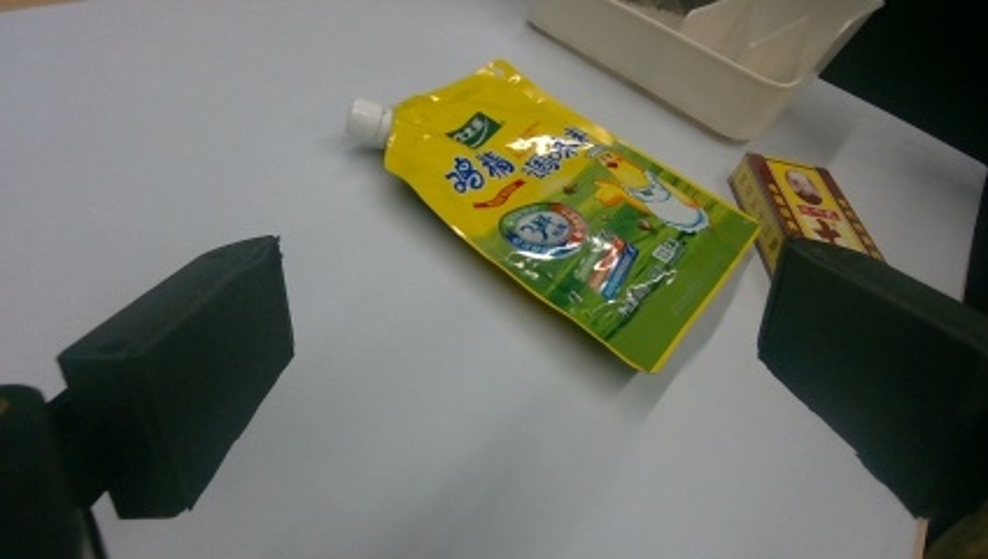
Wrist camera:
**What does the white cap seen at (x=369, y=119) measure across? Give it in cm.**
Just about 2.1 cm.

